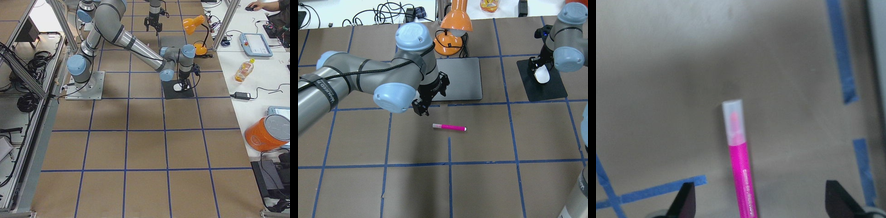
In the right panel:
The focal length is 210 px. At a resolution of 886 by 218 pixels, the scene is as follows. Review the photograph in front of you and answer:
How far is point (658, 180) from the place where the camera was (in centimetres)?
24.3

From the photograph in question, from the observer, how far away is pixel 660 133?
0.230 meters

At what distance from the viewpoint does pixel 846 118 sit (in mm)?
213

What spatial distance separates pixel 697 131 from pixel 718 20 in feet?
0.374

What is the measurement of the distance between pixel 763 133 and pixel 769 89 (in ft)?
0.154

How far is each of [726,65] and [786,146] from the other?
10.5 centimetres

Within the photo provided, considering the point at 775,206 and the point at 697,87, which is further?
the point at 775,206

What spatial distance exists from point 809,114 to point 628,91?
18.8 cm

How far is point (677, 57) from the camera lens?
0.694 ft

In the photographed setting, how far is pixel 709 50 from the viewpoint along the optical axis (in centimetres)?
20.8

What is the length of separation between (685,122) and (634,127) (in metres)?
0.056

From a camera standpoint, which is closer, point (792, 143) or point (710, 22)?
point (710, 22)

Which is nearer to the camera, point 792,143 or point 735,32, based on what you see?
point 735,32

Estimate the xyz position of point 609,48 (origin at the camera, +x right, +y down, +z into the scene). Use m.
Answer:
(-0.131, -0.060, 0.213)

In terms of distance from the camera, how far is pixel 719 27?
0.665 feet

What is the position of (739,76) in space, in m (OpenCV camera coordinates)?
(-0.002, -0.032, 0.213)

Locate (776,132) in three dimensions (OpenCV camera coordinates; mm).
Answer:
(37, 25, 224)

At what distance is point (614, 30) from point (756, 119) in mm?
165

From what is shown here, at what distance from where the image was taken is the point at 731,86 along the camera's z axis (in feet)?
0.706

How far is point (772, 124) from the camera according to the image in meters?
0.222

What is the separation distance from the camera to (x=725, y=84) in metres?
0.215
